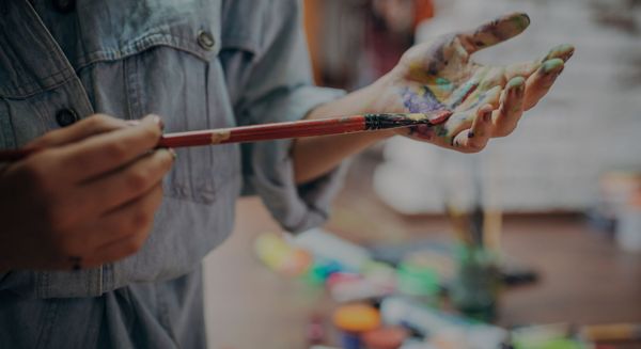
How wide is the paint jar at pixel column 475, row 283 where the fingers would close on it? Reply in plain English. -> Somewhere near 6.8cm.
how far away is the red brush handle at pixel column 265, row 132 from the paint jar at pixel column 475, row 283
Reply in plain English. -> Around 59.5cm, point to point.
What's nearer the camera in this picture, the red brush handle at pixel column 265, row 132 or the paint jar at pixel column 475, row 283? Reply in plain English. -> Going with the red brush handle.
